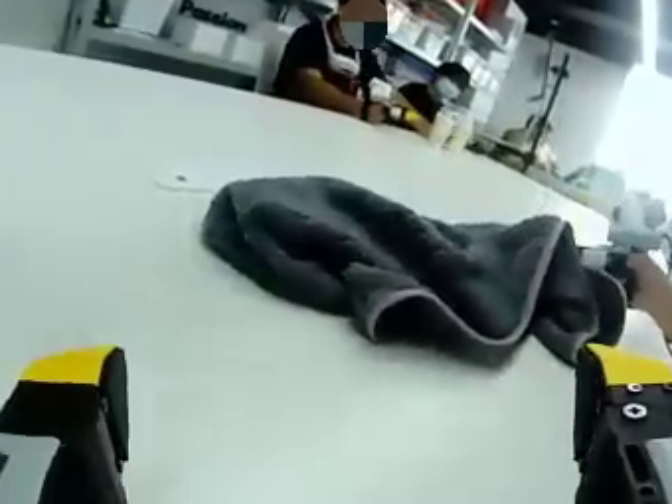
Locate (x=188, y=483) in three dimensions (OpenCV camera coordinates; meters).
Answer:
(-0.059, 0.097, 0.145)

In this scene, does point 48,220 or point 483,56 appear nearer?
point 48,220

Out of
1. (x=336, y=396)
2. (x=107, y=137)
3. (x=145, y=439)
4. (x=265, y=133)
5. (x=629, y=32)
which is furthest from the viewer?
(x=629, y=32)

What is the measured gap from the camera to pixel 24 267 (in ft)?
0.65

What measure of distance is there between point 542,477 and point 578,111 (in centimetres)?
632.8

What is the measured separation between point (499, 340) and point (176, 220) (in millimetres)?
271

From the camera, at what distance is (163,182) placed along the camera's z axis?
37.7cm

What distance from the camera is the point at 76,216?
26.6cm

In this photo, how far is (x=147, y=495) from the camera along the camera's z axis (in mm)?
132

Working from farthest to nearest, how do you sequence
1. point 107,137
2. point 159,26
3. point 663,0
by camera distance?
1. point 663,0
2. point 159,26
3. point 107,137

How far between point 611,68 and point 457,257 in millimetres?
6306

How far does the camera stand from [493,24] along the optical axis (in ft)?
14.48

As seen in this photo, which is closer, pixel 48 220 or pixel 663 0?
pixel 48 220

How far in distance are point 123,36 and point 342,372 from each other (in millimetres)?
2011

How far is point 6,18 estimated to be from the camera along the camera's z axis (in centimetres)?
149.8

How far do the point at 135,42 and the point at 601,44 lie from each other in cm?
593.3

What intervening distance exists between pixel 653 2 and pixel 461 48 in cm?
202.9

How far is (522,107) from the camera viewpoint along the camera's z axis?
5.10 metres

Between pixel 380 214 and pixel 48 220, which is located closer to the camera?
pixel 48 220

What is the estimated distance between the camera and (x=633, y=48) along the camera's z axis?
4262 mm

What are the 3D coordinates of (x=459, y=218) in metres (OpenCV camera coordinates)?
(0.204, -0.052, 0.671)

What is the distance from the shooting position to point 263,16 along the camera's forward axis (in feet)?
8.77

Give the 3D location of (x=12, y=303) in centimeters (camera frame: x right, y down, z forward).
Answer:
(-17.0, 3.7, 17.3)
